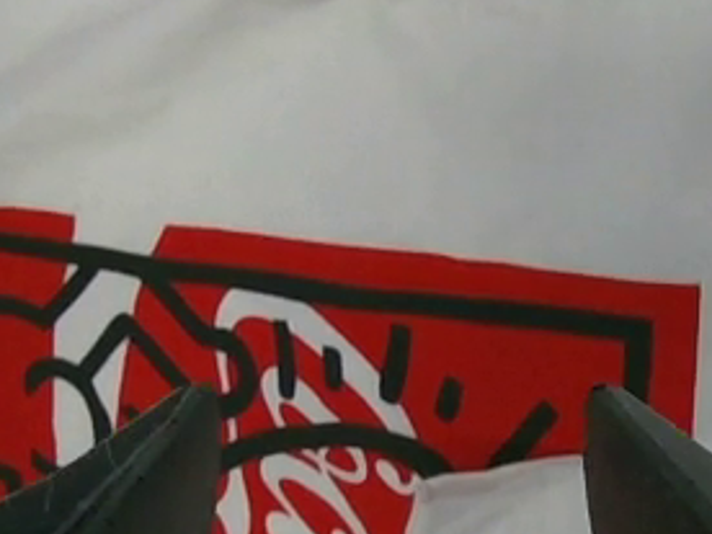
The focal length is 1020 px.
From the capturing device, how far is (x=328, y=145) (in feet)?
0.872

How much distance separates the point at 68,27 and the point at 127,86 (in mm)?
27

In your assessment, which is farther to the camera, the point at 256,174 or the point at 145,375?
the point at 145,375

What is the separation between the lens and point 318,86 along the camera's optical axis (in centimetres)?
26.4

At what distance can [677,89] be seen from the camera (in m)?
0.222

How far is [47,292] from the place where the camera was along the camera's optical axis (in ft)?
1.053

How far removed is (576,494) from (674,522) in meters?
0.158

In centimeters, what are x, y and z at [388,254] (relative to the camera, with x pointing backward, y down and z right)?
(-26.3, -0.3, 0.9)

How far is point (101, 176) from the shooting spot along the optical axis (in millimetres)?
303

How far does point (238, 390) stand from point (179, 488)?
0.170 m

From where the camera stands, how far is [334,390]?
27.7 centimetres

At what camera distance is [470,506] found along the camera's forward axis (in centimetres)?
26.4

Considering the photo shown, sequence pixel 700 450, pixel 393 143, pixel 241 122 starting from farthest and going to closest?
pixel 241 122 → pixel 393 143 → pixel 700 450

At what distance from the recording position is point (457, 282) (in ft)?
0.836

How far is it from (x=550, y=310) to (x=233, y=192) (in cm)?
9.4

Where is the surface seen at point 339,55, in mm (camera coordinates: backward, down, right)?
(-260, -54, -4)

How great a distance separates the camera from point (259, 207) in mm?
279

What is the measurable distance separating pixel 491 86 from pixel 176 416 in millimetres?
141

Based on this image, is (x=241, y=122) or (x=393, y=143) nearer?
(x=393, y=143)

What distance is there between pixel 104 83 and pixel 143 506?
0.693 ft

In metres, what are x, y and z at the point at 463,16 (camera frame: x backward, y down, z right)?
(-0.243, -0.060, 0.026)

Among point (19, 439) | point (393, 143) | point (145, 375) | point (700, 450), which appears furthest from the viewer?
point (19, 439)
